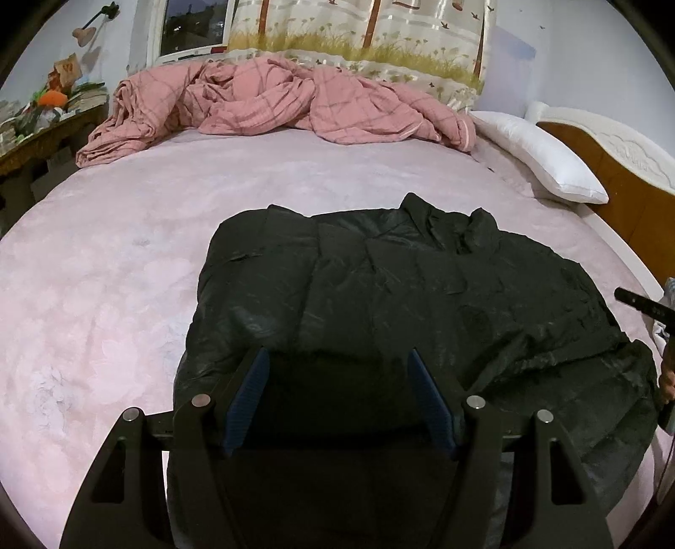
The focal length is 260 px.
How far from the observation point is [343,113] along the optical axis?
753 mm

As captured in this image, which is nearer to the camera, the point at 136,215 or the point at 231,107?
the point at 136,215

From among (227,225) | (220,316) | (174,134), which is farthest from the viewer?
(174,134)

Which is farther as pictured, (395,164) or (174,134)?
(174,134)

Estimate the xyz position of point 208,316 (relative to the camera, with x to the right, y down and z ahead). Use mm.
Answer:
(-78, 21, 144)

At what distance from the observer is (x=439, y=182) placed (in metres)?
0.547

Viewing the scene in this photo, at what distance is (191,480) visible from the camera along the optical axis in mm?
40

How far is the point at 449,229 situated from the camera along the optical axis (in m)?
0.347

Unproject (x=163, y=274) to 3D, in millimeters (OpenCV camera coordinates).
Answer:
(-179, -8, 225)

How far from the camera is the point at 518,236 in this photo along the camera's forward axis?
1.168ft

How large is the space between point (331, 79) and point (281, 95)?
8.19 inches

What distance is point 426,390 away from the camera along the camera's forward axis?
0.089 metres

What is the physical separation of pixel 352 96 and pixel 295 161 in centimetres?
49.1

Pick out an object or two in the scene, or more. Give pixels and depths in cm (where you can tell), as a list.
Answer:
- crumpled pink checked duvet (274, 101): 66.7 cm
- black shiny jacket (422, 287)
- cluttered side table (47, 123)
- white pillow (544, 156)
- pink bed sheet (106, 296)
- wooden headboard (625, 186)

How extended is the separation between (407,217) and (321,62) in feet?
3.333

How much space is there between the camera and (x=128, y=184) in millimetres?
382

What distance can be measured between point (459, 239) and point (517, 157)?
0.790m

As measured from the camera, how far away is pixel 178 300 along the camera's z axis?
20.5 centimetres
